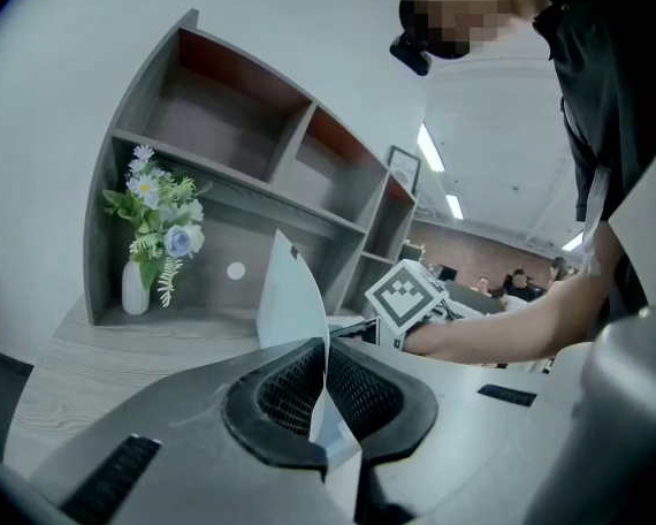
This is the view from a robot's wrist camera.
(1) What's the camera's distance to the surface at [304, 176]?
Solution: The depth is 465 millimeters.
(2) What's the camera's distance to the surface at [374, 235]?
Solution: The depth is 772 millimeters.
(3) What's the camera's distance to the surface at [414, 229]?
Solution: The depth is 5229 millimeters.
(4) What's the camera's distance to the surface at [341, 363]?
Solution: The depth is 93 millimeters.
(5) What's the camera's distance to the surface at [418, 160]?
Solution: The depth is 660 millimeters.
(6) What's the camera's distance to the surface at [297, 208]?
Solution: The depth is 476 millimeters.
